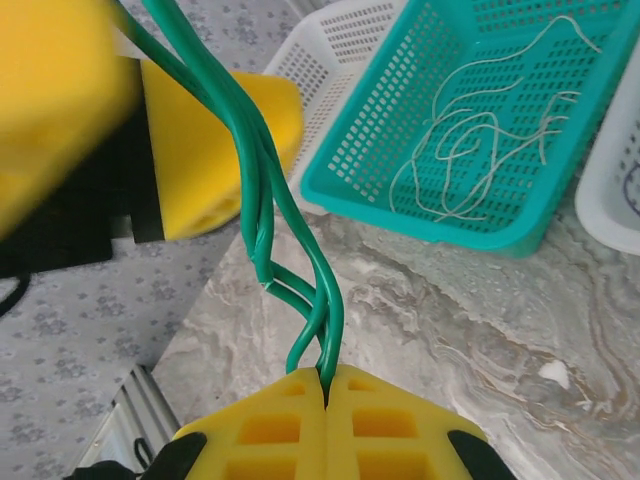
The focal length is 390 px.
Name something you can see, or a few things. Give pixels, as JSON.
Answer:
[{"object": "green cable", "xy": [252, 210]}]

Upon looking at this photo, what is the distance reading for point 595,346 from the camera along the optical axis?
288 millimetres

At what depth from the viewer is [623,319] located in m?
0.28

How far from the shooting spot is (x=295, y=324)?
49.3cm

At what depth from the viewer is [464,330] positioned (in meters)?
0.36

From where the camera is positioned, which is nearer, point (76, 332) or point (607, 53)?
point (607, 53)

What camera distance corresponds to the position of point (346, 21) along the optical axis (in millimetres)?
621

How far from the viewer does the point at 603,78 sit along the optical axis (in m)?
0.27

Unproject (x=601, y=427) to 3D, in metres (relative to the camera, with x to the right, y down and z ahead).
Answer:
(0.192, 0.128, 0.265)

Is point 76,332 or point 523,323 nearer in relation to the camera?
point 523,323

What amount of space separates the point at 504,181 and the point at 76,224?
1.276 ft

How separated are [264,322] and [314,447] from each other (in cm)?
48.6

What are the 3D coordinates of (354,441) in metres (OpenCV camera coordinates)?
(0.005, 0.032, 0.061)

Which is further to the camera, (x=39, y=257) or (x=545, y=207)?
(x=545, y=207)

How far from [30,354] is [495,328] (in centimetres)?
65.5

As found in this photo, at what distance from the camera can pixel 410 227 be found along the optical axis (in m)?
0.32

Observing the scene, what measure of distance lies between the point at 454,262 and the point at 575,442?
0.18 m

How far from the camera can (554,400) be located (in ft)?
0.95
